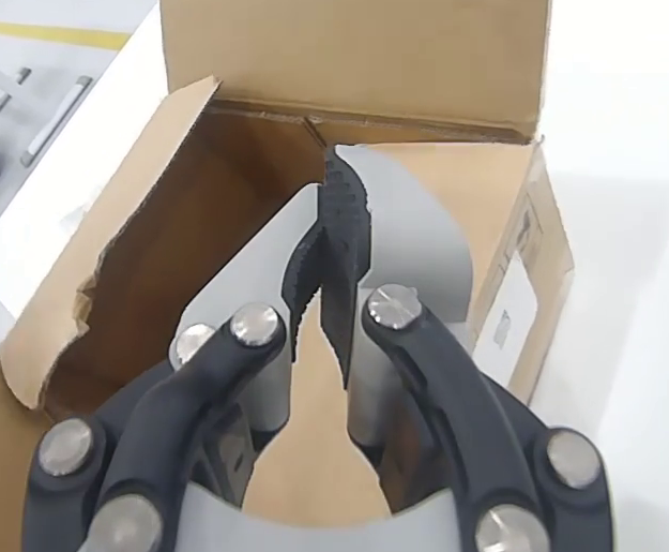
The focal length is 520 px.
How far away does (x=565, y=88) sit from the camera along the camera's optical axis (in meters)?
0.41

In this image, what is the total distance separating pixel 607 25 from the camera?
41.0cm

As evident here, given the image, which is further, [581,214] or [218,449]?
[581,214]

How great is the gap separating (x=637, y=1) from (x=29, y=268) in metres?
0.79

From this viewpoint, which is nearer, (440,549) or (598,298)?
(440,549)

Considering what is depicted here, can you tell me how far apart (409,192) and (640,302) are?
301 mm

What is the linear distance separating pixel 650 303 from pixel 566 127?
0.15 metres

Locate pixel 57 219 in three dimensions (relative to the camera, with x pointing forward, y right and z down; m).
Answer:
(0.727, -0.405, -0.079)

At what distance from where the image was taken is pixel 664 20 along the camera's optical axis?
1.267 ft

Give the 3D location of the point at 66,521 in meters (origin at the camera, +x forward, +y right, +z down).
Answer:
(0.067, -0.033, 0.030)

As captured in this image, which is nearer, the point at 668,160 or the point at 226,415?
the point at 226,415

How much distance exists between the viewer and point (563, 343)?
356mm

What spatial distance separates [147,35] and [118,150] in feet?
0.82

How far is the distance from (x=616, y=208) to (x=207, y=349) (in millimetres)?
361

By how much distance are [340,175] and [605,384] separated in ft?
0.97

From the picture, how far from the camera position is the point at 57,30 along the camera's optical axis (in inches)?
104.24

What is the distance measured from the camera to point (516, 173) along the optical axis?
233 mm

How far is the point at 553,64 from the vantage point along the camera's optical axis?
425 millimetres

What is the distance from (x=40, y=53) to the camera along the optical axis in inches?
103.12

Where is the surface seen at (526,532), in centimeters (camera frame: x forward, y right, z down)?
(6.2, 2.1, 2.9)

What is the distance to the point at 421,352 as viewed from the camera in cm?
8.2
